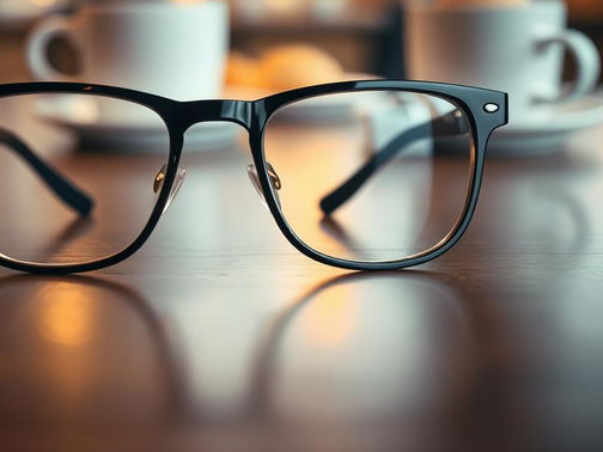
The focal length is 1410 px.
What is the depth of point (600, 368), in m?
0.262
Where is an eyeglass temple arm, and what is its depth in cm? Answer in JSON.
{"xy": [390, 152], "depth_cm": 38.5}
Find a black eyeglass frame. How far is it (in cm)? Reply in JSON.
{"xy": [193, 114], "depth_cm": 32.6}
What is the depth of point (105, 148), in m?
0.467
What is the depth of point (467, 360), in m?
0.265
